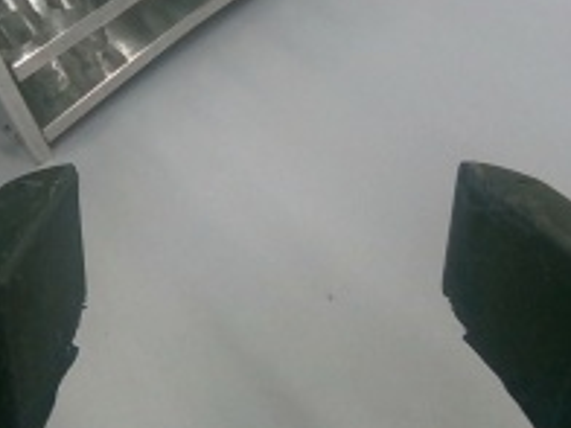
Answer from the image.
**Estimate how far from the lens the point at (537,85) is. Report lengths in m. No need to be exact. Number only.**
0.23

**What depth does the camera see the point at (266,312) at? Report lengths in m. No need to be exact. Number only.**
0.19

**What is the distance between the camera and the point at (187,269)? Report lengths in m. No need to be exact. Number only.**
0.20

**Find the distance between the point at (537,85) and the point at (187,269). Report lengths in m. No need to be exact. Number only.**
0.14

